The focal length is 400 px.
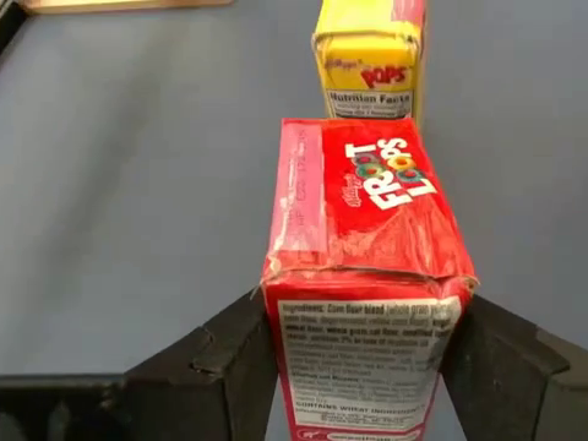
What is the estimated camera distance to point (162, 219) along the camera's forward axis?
30.0 cm

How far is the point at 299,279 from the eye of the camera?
0.08 meters

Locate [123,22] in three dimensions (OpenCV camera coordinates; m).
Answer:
(-0.180, -0.210, 0.432)

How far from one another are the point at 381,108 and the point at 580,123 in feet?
0.55

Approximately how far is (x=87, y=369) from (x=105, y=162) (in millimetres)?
166

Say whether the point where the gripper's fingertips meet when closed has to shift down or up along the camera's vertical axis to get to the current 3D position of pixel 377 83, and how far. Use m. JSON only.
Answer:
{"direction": "up", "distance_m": 0.076}

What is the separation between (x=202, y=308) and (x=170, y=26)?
11.75 inches

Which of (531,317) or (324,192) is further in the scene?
(531,317)

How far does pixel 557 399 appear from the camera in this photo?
0.173ft

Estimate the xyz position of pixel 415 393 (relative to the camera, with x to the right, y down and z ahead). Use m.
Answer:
(0.030, 0.043, 0.095)

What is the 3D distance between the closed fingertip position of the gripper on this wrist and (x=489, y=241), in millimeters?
156

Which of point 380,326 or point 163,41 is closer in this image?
point 380,326

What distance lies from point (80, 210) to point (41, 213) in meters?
0.04

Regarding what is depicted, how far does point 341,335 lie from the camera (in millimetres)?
85

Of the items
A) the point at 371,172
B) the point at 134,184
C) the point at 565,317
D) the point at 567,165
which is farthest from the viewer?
the point at 134,184

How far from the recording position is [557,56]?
0.893ft

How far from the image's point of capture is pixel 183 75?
1.201 feet

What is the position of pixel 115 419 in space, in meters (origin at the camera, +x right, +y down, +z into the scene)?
(-0.016, 0.018, 0.037)

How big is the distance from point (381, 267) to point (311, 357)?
1.12 inches

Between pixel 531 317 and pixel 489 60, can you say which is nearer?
pixel 531 317

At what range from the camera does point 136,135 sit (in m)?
0.35

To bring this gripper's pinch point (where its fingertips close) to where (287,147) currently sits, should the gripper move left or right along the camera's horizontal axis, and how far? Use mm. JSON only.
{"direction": "left", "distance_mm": 19}

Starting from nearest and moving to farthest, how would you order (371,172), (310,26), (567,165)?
(371,172) < (567,165) < (310,26)

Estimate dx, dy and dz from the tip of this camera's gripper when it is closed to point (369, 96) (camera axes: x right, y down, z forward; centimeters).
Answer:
(1.4, -7.3, 5.8)

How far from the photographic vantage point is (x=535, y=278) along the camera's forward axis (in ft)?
0.70

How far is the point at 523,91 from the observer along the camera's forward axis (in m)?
0.27

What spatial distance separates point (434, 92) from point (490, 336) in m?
0.25
